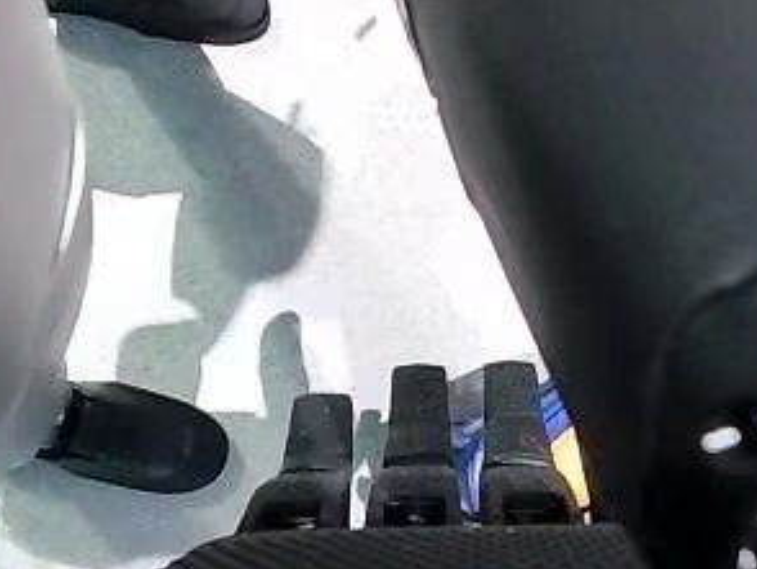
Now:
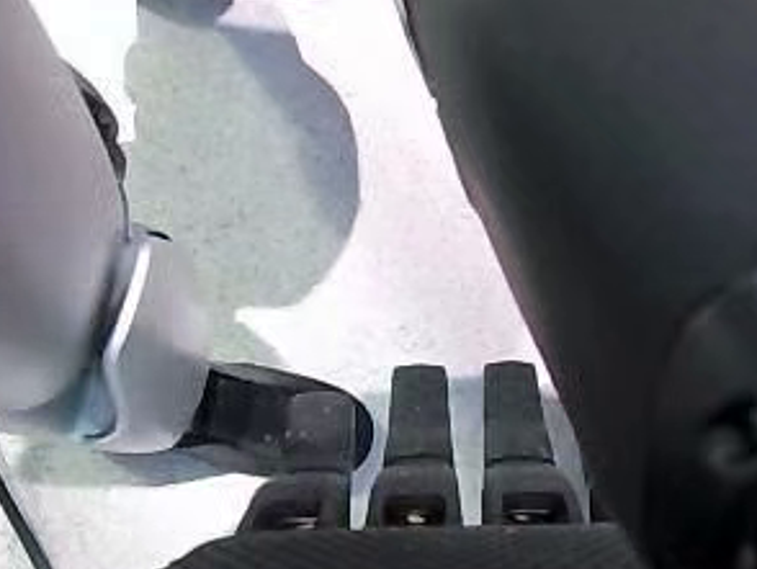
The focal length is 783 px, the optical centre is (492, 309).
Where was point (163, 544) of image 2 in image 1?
[27, 543]
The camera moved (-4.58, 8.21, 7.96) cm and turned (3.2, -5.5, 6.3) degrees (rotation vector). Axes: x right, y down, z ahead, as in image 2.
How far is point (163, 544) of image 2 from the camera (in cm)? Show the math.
Match in image 1: (27, 543)
Lens distortion: small
With the camera's turn undone = (27, 543) rotated by (-3.2, 5.5, -6.3) degrees = (145, 623)
Disparity in y = 623 - 544 = 79 px
Pixels from centre = 623 - 309 = 314 px
Depth = (focal length * move down - pixels from centre * move ahead) / disparity = (783 * 8.21 - 314 * 7.96) / 79 = (6428.43 - 2499.44) / 79 = 3928.99 / 79 = 49.7 cm
